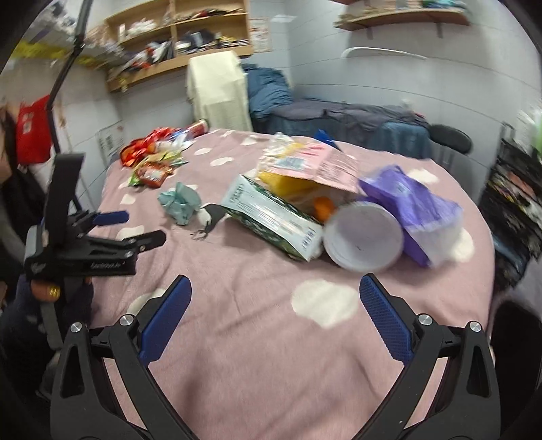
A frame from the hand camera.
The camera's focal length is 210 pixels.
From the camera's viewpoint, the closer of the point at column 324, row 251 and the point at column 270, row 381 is the point at column 270, row 381.
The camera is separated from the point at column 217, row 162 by 23.6 inches.
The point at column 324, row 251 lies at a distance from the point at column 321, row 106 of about 61.7 inches.
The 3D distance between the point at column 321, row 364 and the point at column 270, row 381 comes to 1.4 inches.
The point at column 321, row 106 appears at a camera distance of 58.3 inches.
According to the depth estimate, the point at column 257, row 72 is 83.2 inches from the camera.
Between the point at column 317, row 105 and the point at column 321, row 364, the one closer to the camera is the point at column 321, row 364.
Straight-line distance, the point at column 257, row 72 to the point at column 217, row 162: 87.8 inches.
